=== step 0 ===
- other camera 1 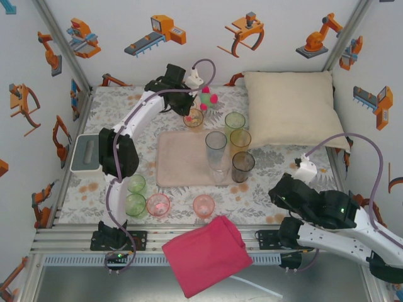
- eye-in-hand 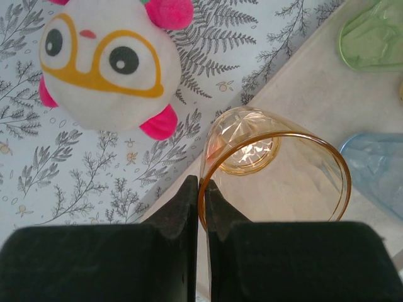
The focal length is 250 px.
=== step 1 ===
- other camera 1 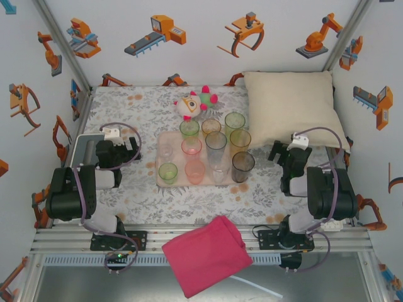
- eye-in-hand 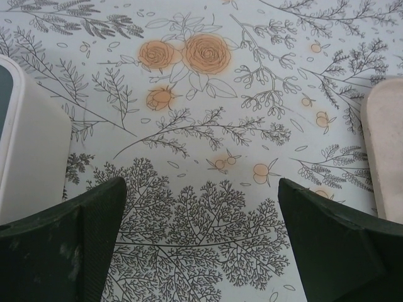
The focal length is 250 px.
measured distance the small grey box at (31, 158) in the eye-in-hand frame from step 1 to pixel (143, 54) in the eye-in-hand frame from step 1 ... 11.5 cm.
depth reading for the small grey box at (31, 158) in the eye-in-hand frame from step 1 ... 12.6 cm.
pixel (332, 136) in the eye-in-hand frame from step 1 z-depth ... 19.3 cm.
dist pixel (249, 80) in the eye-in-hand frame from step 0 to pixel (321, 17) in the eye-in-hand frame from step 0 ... 9.4 cm.
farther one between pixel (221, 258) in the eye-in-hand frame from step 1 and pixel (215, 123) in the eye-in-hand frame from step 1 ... Pixel (215, 123) in the eye-in-hand frame from step 1.
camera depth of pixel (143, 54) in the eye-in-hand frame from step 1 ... 19.7 cm.
